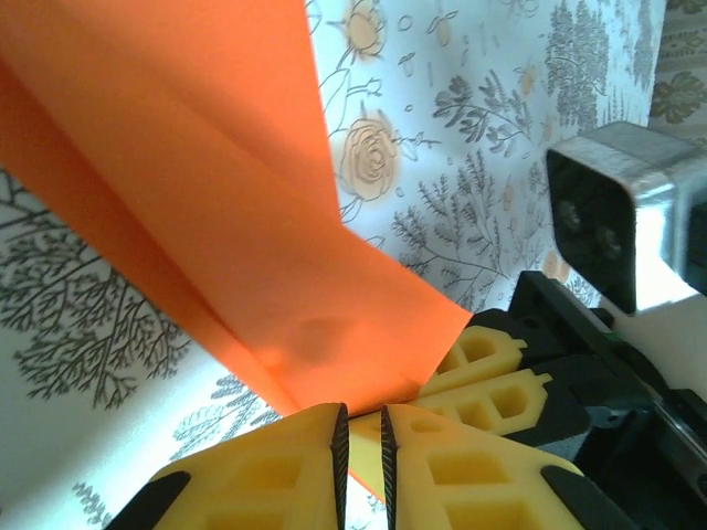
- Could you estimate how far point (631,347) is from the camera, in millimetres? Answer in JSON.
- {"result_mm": 140}
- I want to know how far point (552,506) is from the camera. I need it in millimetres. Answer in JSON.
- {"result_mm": 54}
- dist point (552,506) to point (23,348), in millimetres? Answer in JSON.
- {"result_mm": 89}
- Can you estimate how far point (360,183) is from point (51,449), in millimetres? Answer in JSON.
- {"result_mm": 103}
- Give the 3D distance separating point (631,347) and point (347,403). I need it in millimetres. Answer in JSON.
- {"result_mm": 95}
